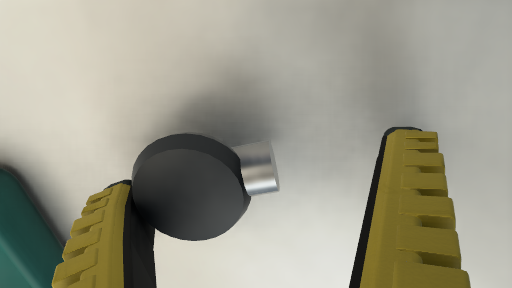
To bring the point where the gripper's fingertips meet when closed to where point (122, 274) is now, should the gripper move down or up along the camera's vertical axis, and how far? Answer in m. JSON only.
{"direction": "down", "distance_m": 0.019}

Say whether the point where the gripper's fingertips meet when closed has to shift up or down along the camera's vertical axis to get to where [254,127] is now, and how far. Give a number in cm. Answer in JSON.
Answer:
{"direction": "up", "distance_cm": 2.5}

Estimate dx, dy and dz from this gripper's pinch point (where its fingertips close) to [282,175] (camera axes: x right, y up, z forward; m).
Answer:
(0.012, 0.001, 0.021)

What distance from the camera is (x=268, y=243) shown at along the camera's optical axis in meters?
0.181

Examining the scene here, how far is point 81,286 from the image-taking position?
8.2 cm

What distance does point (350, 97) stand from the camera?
5.57 inches

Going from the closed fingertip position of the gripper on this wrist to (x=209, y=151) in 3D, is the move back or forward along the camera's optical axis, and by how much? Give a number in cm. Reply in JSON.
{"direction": "back", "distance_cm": 2.5}

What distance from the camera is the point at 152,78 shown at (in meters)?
0.140

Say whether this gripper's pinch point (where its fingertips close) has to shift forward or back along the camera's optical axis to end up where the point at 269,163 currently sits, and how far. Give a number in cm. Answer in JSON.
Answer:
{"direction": "back", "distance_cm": 2.0}

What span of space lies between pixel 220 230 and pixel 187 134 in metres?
0.042

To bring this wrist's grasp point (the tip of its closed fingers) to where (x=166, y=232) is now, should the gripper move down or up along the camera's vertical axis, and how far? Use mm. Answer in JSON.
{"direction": "down", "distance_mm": 20}

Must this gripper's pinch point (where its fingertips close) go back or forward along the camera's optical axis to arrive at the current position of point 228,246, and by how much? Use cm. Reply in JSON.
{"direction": "forward", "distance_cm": 4.4}

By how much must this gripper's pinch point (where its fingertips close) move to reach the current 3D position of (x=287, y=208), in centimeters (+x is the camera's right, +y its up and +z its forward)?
(1.6, -1.8, 3.1)

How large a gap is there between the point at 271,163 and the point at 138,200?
0.055 meters

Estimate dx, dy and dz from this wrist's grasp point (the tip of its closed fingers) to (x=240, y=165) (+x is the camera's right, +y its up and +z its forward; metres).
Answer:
(-0.007, 0.009, -0.018)

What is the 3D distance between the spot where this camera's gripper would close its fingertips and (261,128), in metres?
0.027

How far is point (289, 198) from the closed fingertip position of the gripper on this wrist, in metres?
0.034

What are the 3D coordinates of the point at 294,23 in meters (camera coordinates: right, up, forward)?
(0.016, 0.050, 0.128)

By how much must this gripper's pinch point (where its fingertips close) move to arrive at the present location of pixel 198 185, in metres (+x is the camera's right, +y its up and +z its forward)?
(-0.023, 0.001, -0.021)

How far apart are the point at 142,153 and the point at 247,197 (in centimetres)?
4.5
